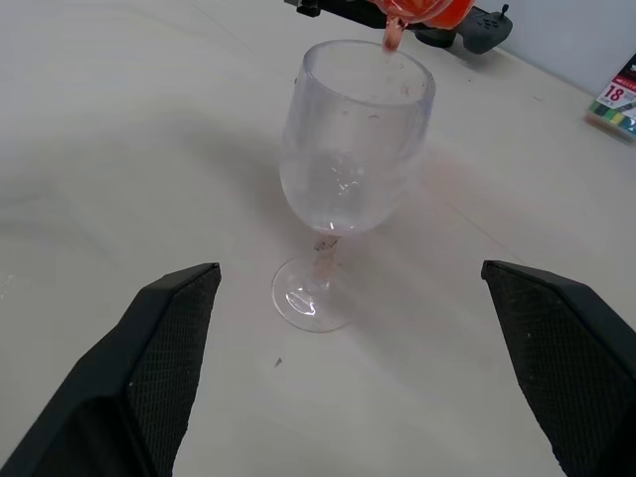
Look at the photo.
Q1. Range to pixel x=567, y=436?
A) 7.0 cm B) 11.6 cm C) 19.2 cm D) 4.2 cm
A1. A

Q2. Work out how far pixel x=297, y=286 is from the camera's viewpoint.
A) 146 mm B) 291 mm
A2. B

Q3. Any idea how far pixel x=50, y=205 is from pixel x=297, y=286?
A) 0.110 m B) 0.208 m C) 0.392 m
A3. B

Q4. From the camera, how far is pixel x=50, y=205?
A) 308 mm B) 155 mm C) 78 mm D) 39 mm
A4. A

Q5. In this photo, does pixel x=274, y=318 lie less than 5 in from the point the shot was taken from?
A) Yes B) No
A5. B

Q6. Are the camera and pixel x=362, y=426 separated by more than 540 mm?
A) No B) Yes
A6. A

